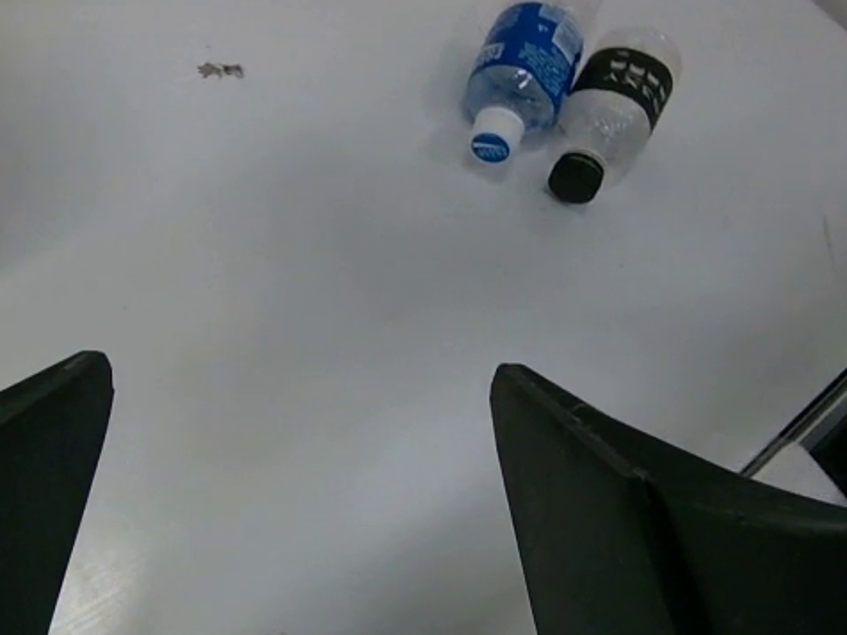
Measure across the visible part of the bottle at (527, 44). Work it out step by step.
Physical span ≈ 5.9 cm
Edges: (491, 29), (575, 65)
Apparent span = √((575 − 491)² + (65 − 29)²) = 91 px
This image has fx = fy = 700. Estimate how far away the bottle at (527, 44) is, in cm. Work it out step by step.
Distance = focal length × physical span ÷ apparent span = 700 × 5.9 ÷ 91 = 45.4 cm
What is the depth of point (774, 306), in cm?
46.4
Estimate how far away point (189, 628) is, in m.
0.31
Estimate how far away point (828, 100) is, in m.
0.58
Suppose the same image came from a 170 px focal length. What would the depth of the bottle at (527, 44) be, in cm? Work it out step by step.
Distance = focal length × physical span ÷ apparent span = 170 × 5.9 ÷ 91 = 11.0 cm
